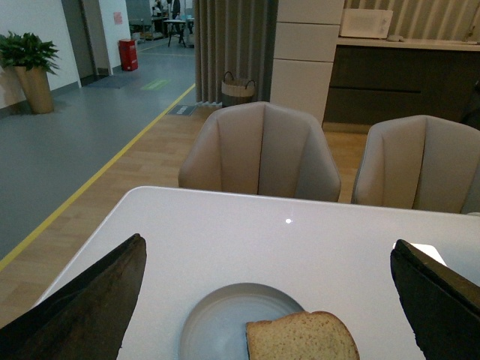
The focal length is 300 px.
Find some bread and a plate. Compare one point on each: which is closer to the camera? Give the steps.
Bread: at (305, 335), depth ≈ 41.0 cm
Plate: at (214, 326), depth ≈ 45.8 cm
Depths: 41.0 < 45.8
Closer: bread
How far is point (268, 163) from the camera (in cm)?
93.6
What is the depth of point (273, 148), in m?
0.913
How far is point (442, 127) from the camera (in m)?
0.877
